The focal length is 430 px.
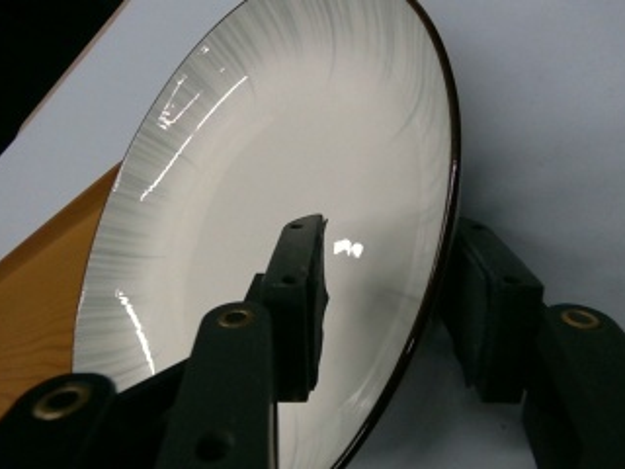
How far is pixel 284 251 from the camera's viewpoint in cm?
8.7

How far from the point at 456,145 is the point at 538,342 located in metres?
0.035

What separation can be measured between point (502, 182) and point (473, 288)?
0.050 m

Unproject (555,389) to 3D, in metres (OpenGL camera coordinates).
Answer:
(0.035, -0.022, -0.058)

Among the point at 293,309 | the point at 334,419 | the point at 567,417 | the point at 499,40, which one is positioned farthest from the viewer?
the point at 499,40

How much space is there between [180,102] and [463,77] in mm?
124

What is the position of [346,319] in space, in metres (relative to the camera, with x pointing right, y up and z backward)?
(0.010, -0.023, -0.117)

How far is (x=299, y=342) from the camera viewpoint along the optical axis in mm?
76

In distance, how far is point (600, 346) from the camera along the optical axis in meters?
0.058

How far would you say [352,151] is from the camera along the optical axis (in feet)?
0.431

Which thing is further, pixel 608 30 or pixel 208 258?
pixel 208 258

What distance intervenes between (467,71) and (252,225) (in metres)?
0.098

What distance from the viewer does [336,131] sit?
0.141 meters

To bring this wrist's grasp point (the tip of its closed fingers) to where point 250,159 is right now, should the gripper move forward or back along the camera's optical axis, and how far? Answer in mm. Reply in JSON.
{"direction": "forward", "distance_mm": 69}

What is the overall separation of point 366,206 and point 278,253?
0.136 ft

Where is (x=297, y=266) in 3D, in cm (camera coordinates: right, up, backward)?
(-0.3, -0.6, -8.1)

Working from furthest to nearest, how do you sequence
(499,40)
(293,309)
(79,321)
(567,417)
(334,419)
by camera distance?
(79,321) > (499,40) > (334,419) > (293,309) > (567,417)

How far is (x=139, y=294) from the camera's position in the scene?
0.196 metres

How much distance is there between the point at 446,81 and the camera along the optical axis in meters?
0.077

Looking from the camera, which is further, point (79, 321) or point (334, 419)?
point (79, 321)

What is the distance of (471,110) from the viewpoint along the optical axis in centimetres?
12.6

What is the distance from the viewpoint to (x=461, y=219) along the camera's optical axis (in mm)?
90

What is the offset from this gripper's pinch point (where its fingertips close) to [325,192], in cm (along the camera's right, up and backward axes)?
(-1.3, 2.0, -3.1)

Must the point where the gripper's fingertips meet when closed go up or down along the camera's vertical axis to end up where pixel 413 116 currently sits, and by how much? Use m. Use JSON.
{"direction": "up", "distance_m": 0.035}

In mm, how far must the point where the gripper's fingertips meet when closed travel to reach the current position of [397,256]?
10

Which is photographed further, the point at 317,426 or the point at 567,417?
the point at 317,426

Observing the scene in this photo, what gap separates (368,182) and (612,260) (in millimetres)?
64
